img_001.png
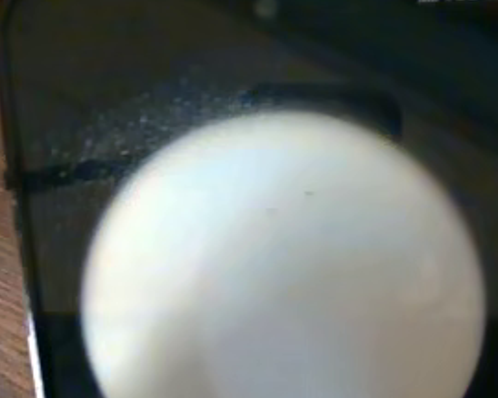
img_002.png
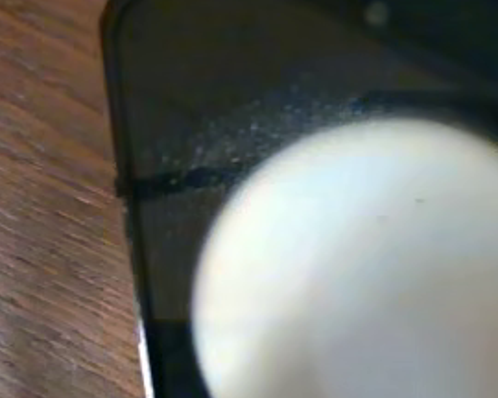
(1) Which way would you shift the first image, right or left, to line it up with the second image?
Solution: right
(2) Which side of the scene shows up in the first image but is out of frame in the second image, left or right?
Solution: right
